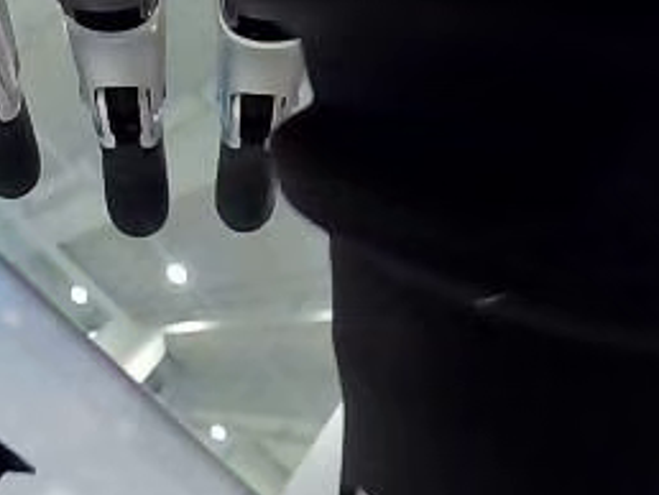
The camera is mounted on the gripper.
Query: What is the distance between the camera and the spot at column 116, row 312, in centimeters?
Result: 63.5
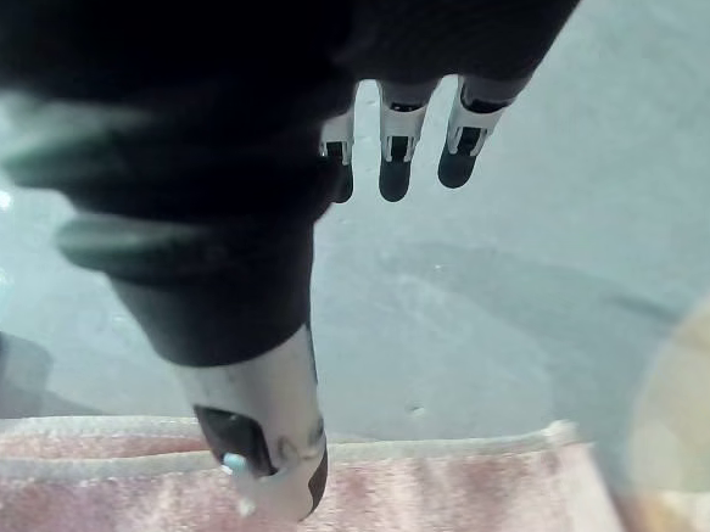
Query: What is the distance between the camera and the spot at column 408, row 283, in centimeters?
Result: 19.3
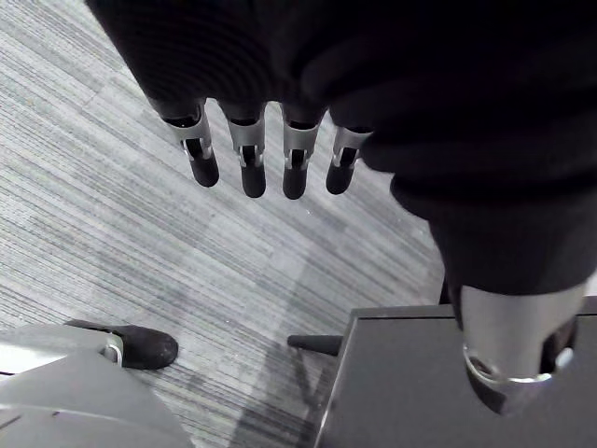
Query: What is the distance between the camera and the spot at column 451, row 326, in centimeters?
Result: 29.2
